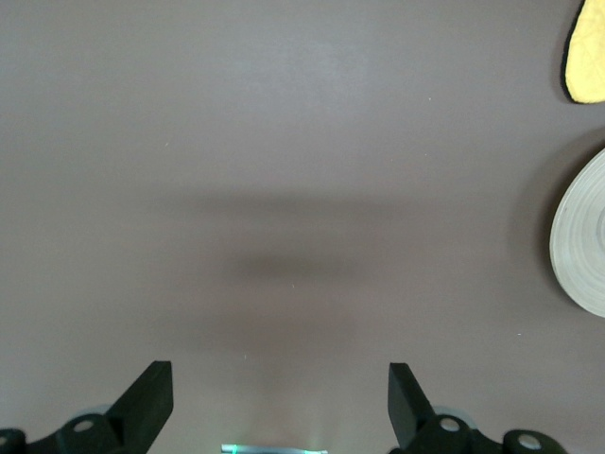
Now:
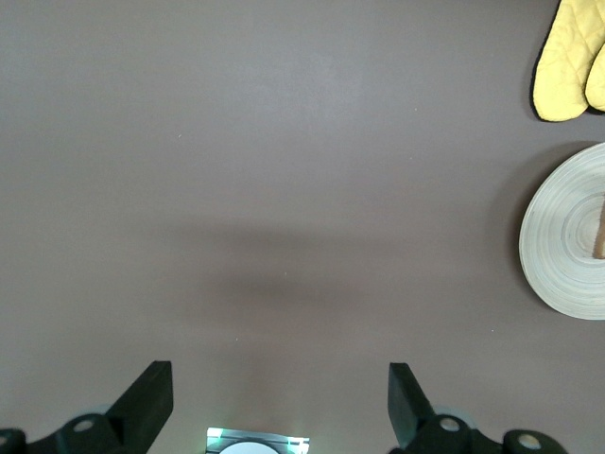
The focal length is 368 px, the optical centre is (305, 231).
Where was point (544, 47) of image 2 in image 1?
[578, 17]
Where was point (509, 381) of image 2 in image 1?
[538, 384]
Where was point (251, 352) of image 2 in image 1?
[262, 367]
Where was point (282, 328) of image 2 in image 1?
[293, 342]
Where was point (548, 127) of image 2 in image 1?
[583, 109]
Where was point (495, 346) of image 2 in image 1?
[522, 349]
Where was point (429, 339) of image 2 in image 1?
[451, 345]
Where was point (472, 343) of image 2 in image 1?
[497, 347]
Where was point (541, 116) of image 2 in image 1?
[574, 98]
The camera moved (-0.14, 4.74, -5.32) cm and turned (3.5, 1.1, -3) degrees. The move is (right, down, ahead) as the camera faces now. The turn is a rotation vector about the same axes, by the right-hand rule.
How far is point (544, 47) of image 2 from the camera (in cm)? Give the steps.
Same point in image 1: (578, 17)
Lens distortion: small
Without the rotation = (578, 17) rotated by (-3.5, -1.1, 3) degrees = (569, 62)
Parallax in x = 569 - 544 = 25 px
Pixels from centre = 569 - 305 = 264 px
Depth = (focal length * move right - pixels from centre * move ahead) / parallax = (368 * (-0.14) - 264 * (-5.32)) / 25 = (-51.52 - (-1404.48)) / 25 = 1352.96 / 25 = 54.1 cm
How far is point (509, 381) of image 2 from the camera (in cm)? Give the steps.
Same point in image 1: (538, 384)
Lens distortion: small
Without the rotation = (538, 384) rotated by (-3.5, -1.1, 3) degrees = (526, 421)
Parallax in y = 421 - 381 = 40 px
Pixels from centre = 421 - 231 = 190 px
Depth = (focal length * move down - pixels from centre * move ahead) / parallax = (368 * 4.74 - 190 * (-5.32)) / 40 = (1744.32 - (-1010.8)) / 40 = 2755.12 / 40 = 68.9 cm
